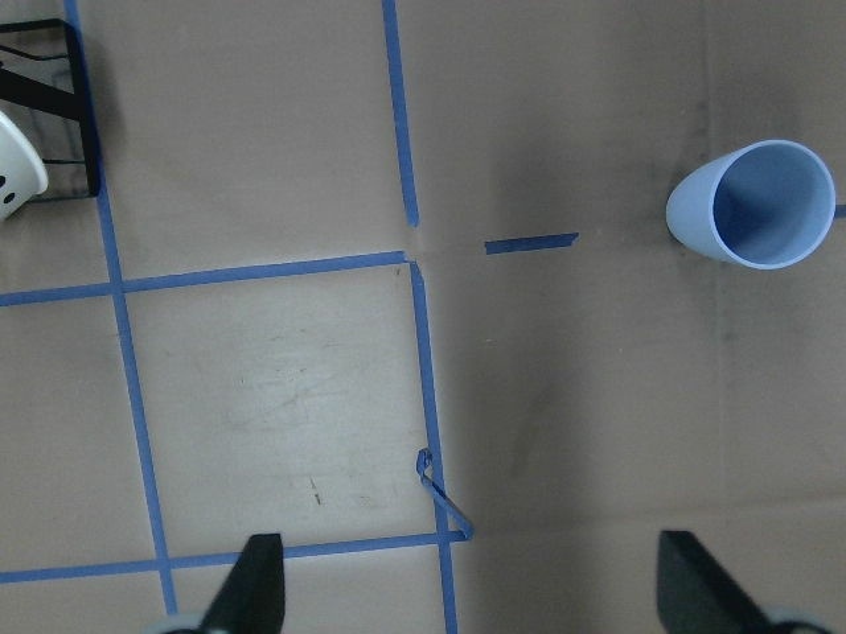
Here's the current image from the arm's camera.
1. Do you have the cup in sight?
yes
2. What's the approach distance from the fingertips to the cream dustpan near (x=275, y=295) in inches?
not in the image
